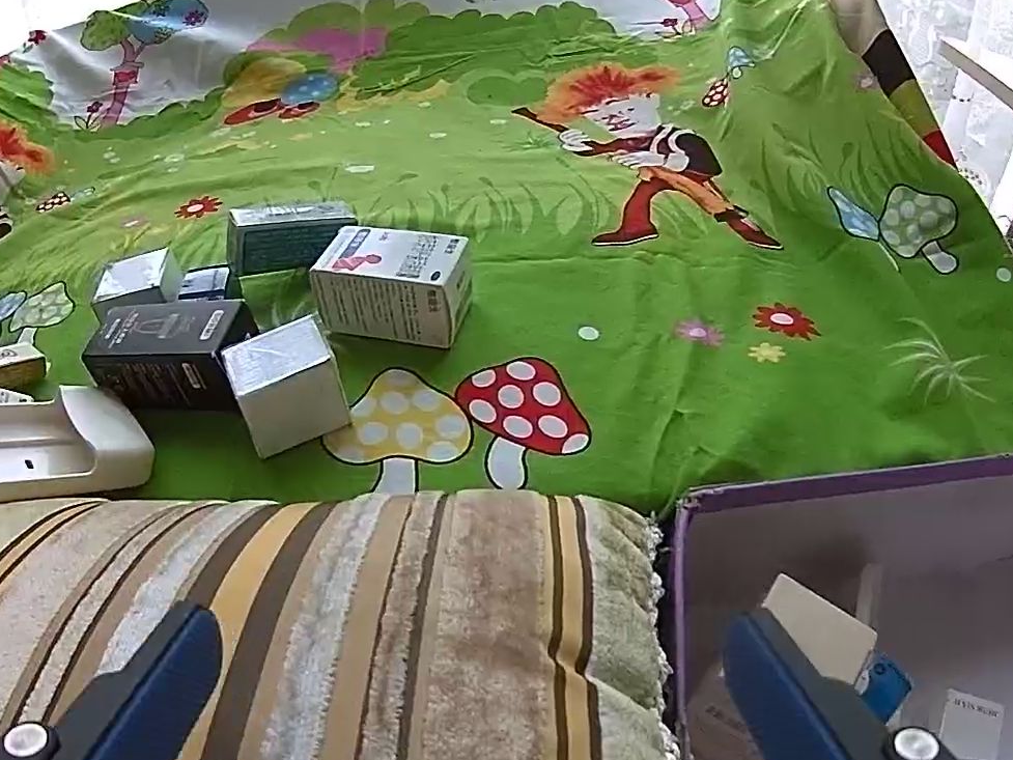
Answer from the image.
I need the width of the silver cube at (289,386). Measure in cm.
4 cm

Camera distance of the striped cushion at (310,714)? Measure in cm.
12 cm

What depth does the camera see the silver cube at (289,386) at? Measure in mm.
249 mm

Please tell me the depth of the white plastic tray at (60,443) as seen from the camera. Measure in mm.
258 mm

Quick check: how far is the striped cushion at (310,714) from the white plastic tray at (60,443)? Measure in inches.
9 in

